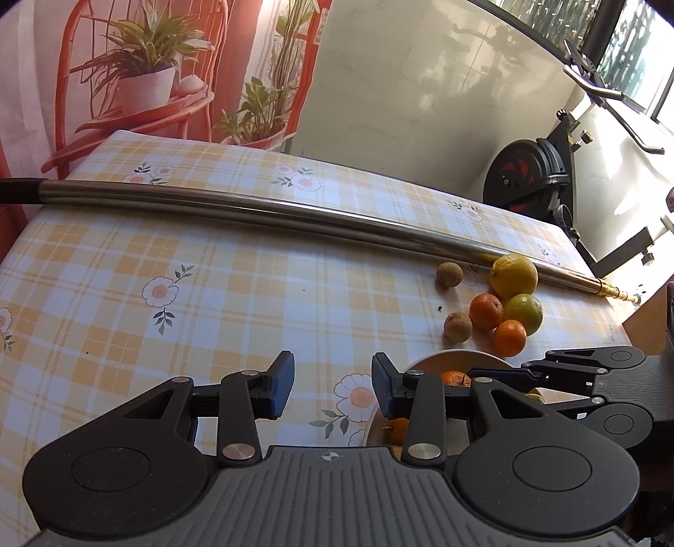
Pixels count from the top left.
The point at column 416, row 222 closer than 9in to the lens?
No
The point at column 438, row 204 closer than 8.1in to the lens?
No
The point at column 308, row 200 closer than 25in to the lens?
Yes
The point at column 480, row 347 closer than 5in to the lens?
No
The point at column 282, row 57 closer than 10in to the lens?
No
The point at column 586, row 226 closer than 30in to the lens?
No
